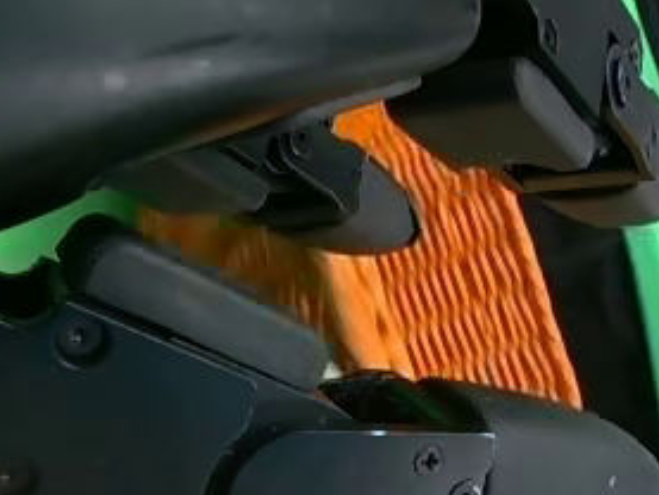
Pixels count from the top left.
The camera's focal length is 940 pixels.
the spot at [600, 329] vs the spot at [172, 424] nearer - The spot at [172, 424]
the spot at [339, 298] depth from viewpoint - 0.26 m
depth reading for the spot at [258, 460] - 0.09 m
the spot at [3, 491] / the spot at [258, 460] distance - 0.02 m
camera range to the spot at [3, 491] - 0.09 m
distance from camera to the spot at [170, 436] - 0.09 m
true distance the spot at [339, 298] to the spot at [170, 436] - 0.17 m
